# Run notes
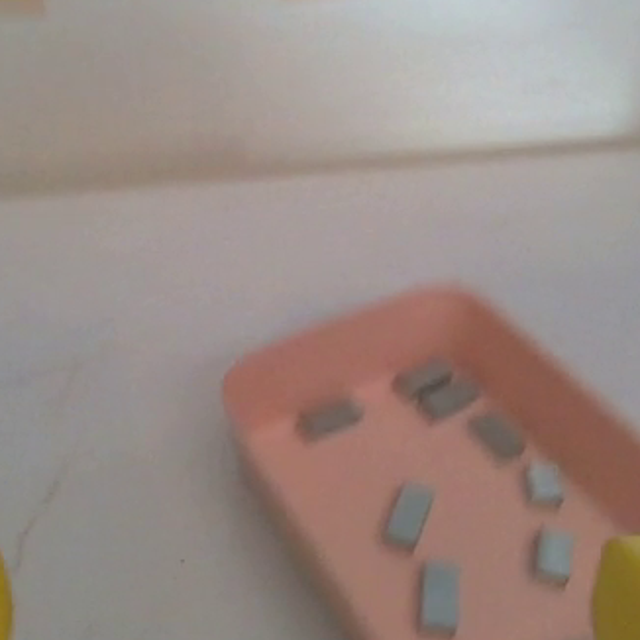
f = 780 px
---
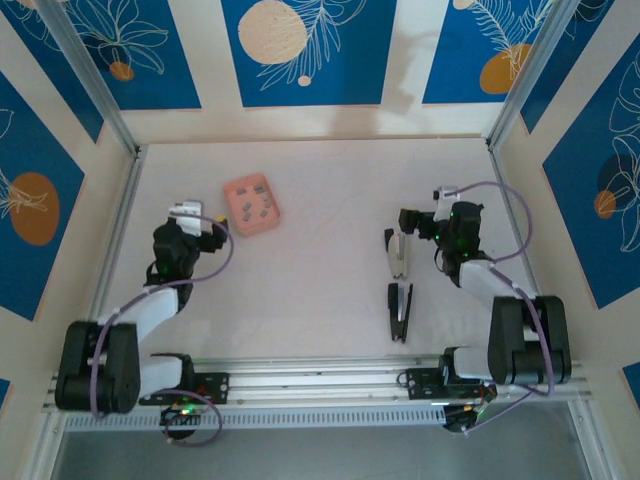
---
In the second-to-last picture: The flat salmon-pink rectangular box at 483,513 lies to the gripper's right.
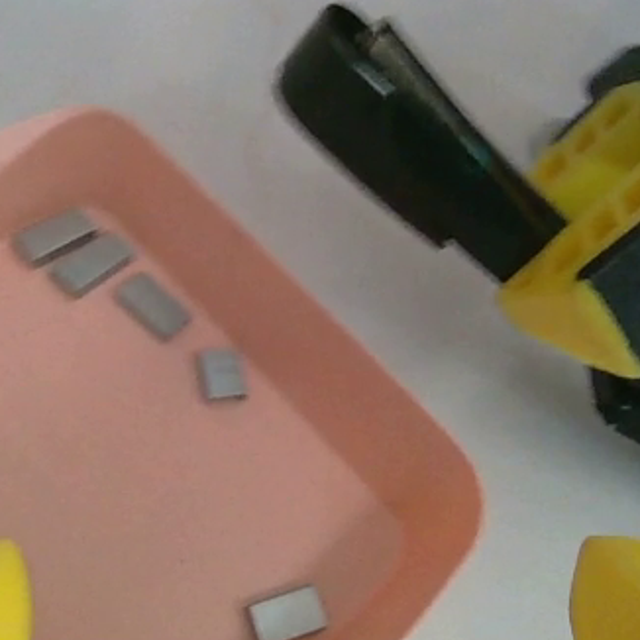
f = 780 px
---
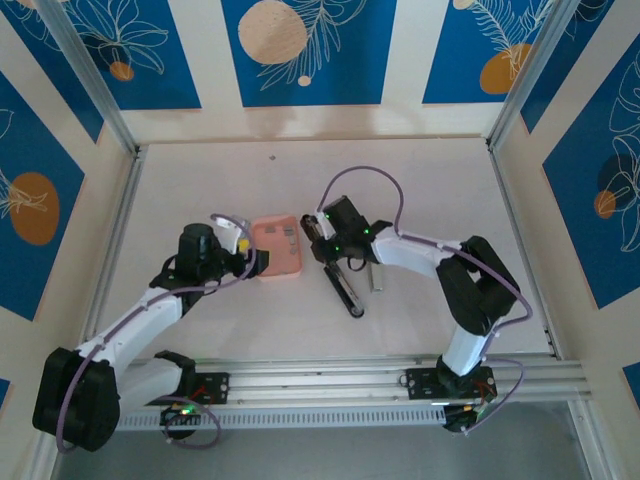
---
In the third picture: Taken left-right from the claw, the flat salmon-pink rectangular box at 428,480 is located 0.038 m to the right.
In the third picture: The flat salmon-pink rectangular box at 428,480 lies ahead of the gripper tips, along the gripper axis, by 0.105 m.
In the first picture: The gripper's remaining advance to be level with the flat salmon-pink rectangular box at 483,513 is 0.172 m.
